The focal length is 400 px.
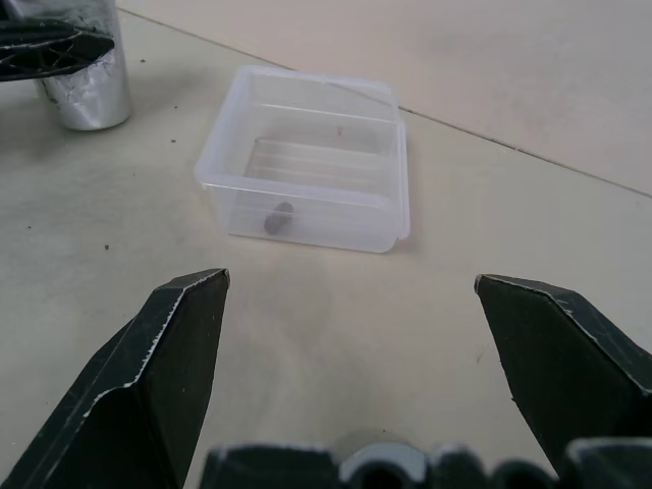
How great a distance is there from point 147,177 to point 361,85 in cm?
14.1

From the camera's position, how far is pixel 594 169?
28.3cm

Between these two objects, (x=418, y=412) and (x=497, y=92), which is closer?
(x=418, y=412)

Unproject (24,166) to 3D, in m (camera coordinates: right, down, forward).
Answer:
(-0.175, -0.045, 0.235)

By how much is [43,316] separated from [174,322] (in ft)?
0.488

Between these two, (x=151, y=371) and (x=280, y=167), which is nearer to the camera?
(x=151, y=371)

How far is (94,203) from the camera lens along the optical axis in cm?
22.3

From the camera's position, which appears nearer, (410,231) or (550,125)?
(410,231)

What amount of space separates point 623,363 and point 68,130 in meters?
0.303

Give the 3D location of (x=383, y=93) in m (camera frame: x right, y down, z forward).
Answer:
(0.039, -0.094, 0.252)

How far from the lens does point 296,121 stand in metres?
0.267

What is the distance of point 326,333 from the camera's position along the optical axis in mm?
188

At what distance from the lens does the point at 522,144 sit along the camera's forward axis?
0.296 m

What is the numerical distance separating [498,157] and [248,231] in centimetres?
18.5

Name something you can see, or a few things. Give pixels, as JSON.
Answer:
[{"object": "clear box", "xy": [311, 159]}]

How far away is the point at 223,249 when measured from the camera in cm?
21.3

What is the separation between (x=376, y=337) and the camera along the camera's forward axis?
18.9 cm

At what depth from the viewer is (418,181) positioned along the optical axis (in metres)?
0.260
